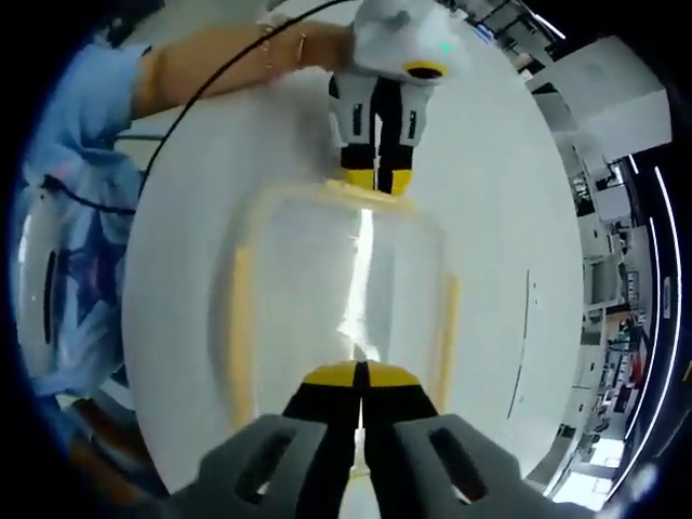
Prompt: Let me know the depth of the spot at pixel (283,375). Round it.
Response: 0.17 m

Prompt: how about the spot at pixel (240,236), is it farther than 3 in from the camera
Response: yes

